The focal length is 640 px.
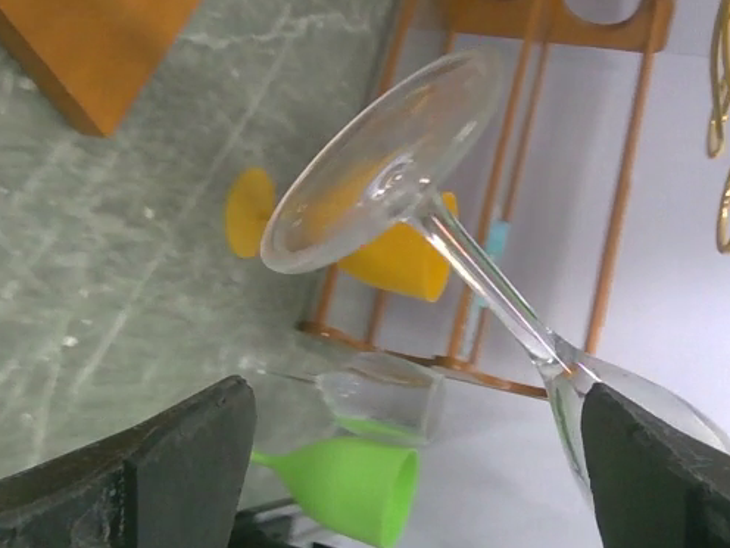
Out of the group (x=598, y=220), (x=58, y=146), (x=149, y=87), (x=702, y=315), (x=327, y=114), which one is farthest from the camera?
(x=598, y=220)

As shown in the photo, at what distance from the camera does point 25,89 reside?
1.095 feet

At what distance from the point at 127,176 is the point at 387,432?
0.869 feet

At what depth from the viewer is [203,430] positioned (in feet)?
0.376

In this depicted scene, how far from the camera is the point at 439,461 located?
0.864 meters

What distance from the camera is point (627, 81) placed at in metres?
0.883

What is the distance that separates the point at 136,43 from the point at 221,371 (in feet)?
0.892

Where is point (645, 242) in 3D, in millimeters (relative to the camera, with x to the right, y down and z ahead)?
(384, -44, 831)

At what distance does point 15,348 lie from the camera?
1.161 feet

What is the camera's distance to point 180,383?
0.494 metres

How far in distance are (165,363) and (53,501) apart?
0.411 meters

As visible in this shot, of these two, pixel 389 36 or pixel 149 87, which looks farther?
pixel 389 36

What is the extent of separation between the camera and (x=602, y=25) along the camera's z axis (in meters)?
0.810

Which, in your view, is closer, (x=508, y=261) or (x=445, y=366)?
(x=445, y=366)

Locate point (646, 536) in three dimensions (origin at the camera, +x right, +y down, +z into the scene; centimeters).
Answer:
(4.2, 3.9, 8.7)

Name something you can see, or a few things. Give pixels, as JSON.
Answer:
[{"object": "tilted wine glass", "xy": [376, 174]}]

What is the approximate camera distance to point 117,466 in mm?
91
